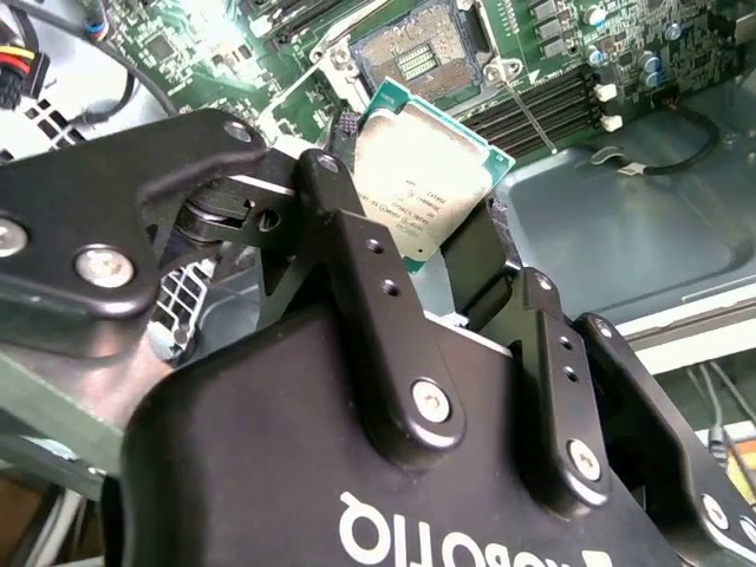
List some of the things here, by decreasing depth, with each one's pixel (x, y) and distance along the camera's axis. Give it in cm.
1. black cable: [88, 117]; 28.9 cm
2. black cable: [156, 91]; 26.6 cm
3. green motherboard: [515, 72]; 26.2 cm
4. black cable: [712, 131]; 24.0 cm
5. black cable: [30, 37]; 23.5 cm

